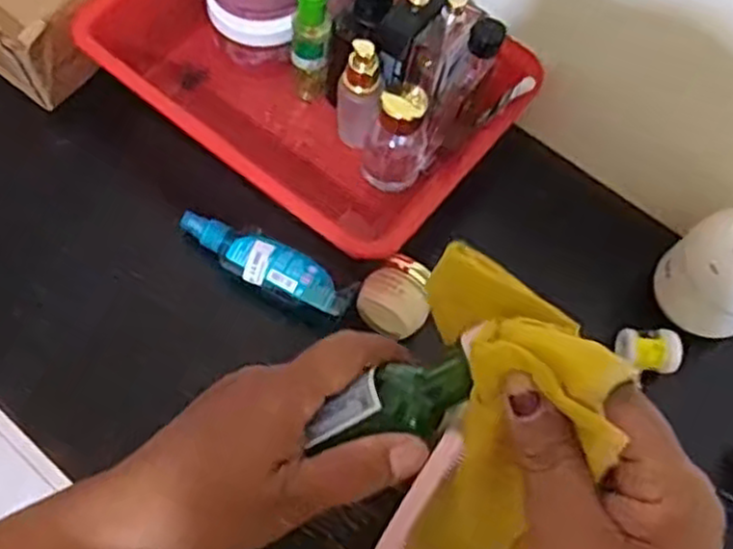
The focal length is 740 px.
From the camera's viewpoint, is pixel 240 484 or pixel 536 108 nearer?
pixel 240 484

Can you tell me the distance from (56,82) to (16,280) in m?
0.18

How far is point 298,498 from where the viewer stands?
280mm

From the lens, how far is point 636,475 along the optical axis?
0.802 feet

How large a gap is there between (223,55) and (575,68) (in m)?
0.29

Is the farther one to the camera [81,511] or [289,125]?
[289,125]

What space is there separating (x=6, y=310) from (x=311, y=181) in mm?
294

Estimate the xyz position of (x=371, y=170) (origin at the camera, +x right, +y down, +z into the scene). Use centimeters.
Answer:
(0.3, -8.5, 60.4)

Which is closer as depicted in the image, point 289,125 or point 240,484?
point 240,484

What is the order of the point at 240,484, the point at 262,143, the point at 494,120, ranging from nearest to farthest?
1. the point at 240,484
2. the point at 494,120
3. the point at 262,143

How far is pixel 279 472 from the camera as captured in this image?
28.0 centimetres

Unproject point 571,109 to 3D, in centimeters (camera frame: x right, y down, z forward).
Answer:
(16.3, -13.4, 60.8)

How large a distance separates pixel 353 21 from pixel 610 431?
16.32 inches

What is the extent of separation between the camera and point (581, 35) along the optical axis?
1.919 feet

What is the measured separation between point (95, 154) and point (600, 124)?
16.88 inches

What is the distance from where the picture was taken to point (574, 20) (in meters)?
0.58

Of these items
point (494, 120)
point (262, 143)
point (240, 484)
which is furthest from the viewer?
point (262, 143)

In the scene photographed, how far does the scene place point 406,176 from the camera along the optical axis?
0.61 m

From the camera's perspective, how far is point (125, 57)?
60.1 centimetres

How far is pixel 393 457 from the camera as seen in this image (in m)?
0.29

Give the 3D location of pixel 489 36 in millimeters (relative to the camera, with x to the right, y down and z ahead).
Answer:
(84, -165, 515)

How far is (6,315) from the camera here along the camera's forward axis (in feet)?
2.06

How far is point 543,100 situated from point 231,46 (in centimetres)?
26.4
